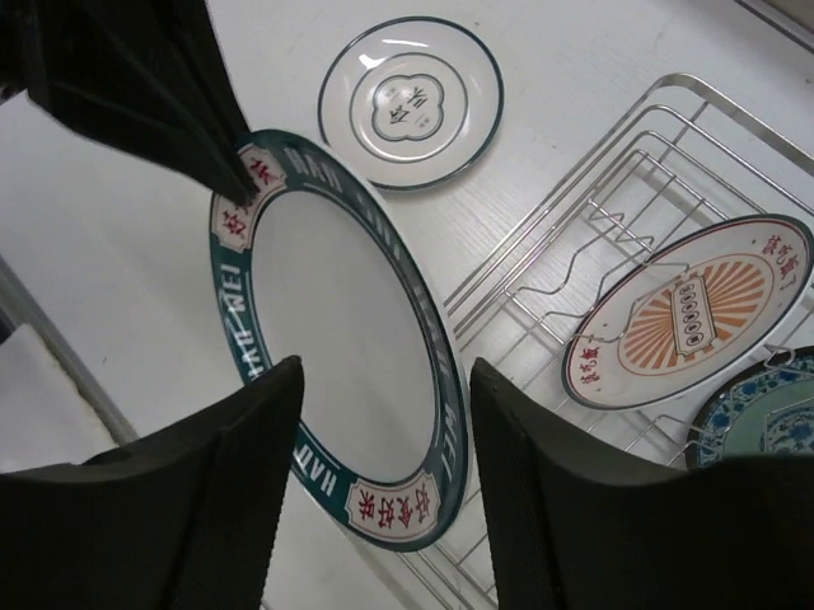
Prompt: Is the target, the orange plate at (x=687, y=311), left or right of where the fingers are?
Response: Right

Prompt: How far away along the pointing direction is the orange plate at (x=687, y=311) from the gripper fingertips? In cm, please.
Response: 13.4 centimetres

